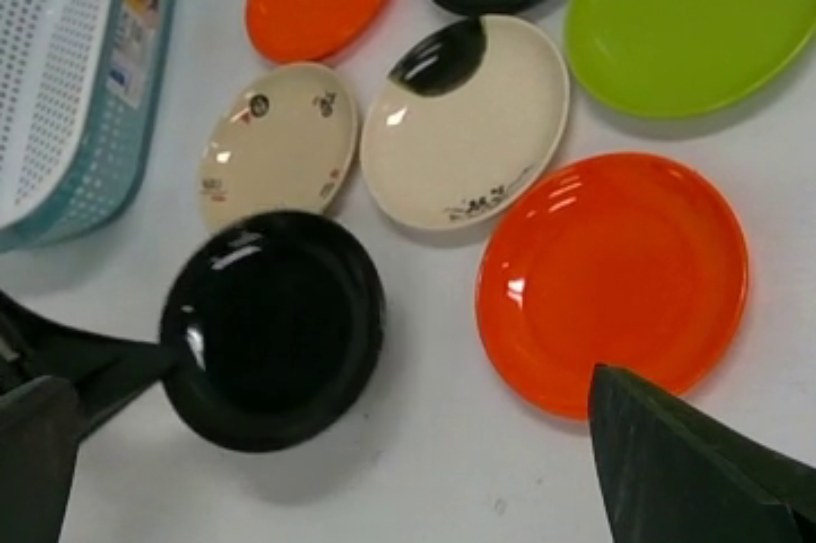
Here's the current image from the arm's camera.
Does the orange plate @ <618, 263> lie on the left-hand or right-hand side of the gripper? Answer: To line up with the orange plate @ <618, 263>, the gripper must shift right.
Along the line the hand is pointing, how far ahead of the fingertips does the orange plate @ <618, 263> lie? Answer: Counting only the direction the gripper points, the orange plate @ <618, 263> is ahead of the jaw tips by 232 millimeters.
